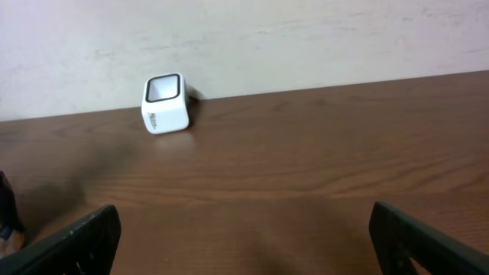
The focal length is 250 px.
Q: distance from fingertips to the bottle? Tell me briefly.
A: Roughly 352mm.
